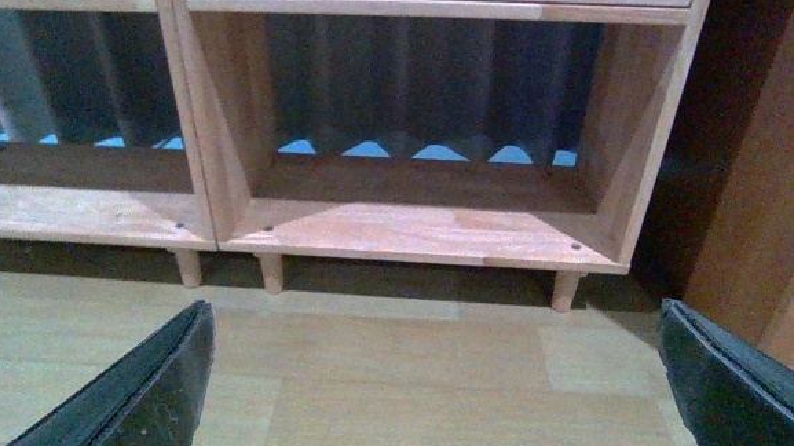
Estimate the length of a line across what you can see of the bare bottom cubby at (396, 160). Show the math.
Physical size ≈ 59.0 cm
Opposite edges: (203, 155), (656, 168)
Size in pixels = sqrt((656 - 203)^2 + (168 - 155)^2) = 453 px
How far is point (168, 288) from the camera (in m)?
0.862
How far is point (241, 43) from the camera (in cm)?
79.2
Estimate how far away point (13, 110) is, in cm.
102.9
